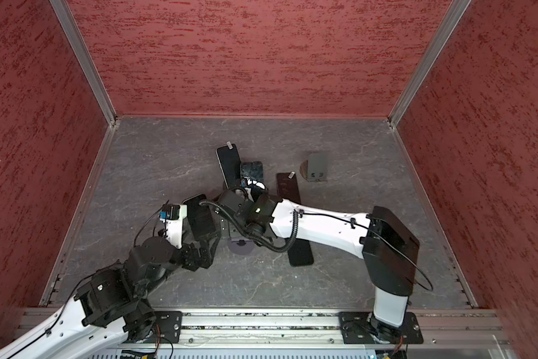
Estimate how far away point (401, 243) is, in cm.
50.7
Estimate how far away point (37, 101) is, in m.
0.816
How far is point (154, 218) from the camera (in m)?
0.955
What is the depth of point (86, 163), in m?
1.091
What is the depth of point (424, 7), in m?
0.911
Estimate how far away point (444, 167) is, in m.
0.977
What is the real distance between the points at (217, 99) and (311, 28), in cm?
44.6
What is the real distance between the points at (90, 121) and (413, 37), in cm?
118.2
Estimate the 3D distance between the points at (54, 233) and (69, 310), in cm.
49.0
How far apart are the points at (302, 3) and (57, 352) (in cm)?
100.6
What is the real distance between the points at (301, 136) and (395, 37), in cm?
46.7
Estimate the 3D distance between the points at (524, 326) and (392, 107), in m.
0.792
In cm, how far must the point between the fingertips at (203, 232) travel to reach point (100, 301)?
27.3
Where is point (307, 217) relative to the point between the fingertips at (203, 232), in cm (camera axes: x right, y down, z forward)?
21.6, -8.0, -18.2
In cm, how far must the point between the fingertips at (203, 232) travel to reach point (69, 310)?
31.1
